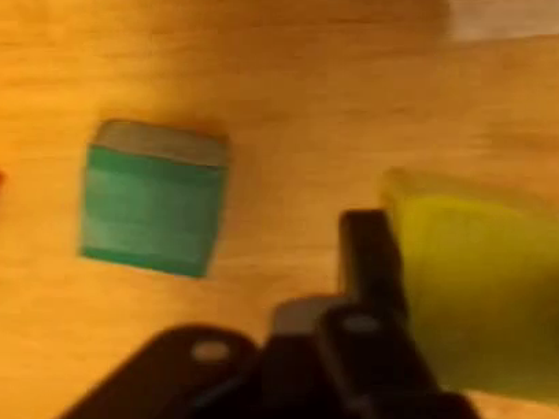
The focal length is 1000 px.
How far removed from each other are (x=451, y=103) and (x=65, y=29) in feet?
0.43

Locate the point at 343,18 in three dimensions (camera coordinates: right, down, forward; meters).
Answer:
(0.021, -0.061, 0.321)

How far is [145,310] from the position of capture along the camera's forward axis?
36.9 centimetres

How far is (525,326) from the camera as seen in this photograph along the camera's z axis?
15.5 centimetres

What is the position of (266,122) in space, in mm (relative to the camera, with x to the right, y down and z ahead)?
(-4, -29, 337)

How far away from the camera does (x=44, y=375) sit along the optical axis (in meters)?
0.39

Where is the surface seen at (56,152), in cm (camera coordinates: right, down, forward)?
(-7.7, -2.0, 35.0)

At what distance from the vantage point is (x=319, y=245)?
35.0cm

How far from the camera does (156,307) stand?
368 mm

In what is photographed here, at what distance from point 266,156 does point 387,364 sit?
22.9 cm

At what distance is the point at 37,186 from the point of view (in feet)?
1.17

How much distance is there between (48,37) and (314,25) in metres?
0.09

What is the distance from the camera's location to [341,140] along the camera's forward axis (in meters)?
0.34

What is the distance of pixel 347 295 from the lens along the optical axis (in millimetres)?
137

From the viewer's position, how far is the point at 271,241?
1.156ft

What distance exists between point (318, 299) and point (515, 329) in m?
0.04
